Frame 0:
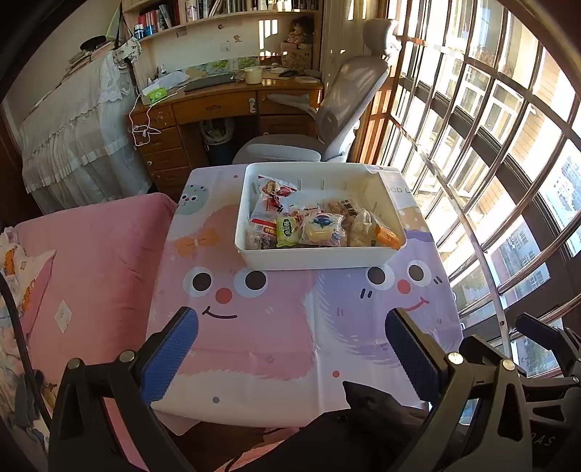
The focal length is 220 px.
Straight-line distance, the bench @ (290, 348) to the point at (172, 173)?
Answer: The distance is about 144.2 centimetres.
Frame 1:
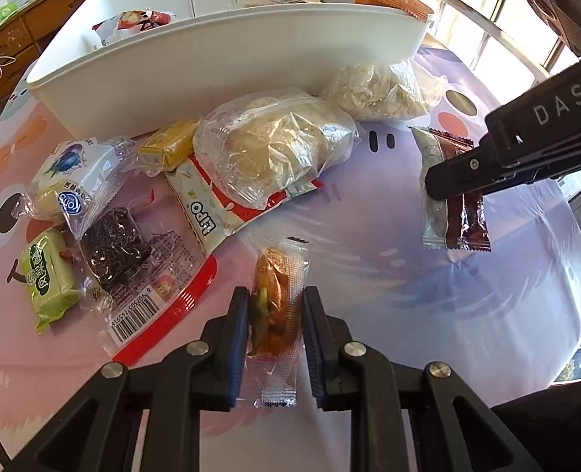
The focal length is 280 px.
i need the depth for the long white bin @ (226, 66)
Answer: Depth: 15.5 centimetres.
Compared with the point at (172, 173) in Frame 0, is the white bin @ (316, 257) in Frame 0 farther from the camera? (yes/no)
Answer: no
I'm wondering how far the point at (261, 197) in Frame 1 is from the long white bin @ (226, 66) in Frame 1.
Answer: 10.2 centimetres
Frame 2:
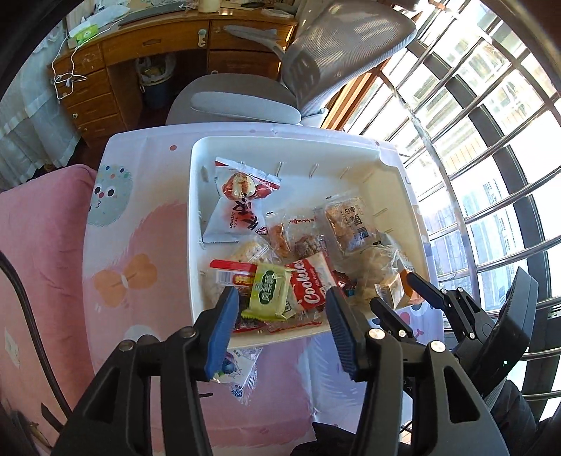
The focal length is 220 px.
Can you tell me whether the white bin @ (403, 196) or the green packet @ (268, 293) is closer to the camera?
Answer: I'd say the green packet.
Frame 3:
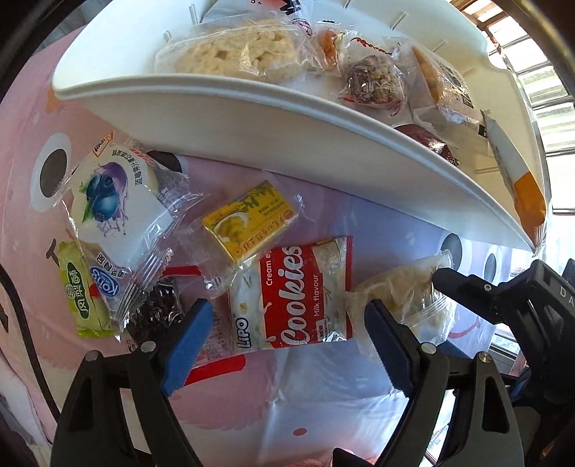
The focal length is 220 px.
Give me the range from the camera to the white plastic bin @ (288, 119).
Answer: About 5.0 centimetres.
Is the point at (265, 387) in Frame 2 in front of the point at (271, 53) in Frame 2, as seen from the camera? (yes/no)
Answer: yes
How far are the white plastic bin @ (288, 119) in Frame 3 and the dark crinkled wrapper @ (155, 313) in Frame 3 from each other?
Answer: That's roughly 11.4 centimetres.
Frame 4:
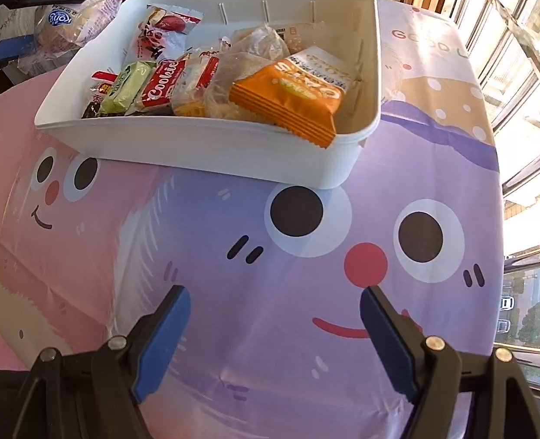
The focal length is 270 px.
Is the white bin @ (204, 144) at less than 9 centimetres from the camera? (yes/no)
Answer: no
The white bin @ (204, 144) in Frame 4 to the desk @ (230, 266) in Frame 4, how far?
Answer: Just about 9.1 centimetres.
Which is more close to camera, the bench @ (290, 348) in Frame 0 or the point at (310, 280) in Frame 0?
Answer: Looks like the bench @ (290, 348) in Frame 0.
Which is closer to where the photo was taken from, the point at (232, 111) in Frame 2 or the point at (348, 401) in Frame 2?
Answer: Closer: the point at (348, 401) in Frame 2
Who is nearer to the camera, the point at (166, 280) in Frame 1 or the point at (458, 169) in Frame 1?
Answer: The point at (458, 169) in Frame 1, I think.
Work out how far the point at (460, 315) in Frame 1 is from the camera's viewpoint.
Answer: It's 14.8 centimetres away.
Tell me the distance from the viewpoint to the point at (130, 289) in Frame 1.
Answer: The point at (130, 289) in Frame 1 sits about 13.8 centimetres away.
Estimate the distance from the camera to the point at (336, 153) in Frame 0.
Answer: Approximately 73.0 centimetres.
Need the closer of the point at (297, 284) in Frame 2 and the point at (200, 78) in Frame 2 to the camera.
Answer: Looks like the point at (297, 284) in Frame 2.
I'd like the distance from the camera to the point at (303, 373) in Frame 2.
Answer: Looks like 26.4 centimetres.
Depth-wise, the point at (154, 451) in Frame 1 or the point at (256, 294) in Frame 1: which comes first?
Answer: The point at (154, 451) in Frame 1 is the nearer one.
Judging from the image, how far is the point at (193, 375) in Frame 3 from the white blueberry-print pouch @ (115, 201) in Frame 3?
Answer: Roughly 11.9 centimetres in a straight line.
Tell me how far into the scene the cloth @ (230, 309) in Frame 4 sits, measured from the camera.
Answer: I'd say 18.7 centimetres.
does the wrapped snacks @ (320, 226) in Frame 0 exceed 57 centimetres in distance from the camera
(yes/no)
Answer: no
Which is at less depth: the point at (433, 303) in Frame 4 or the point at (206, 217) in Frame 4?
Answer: That would be the point at (433, 303) in Frame 4.
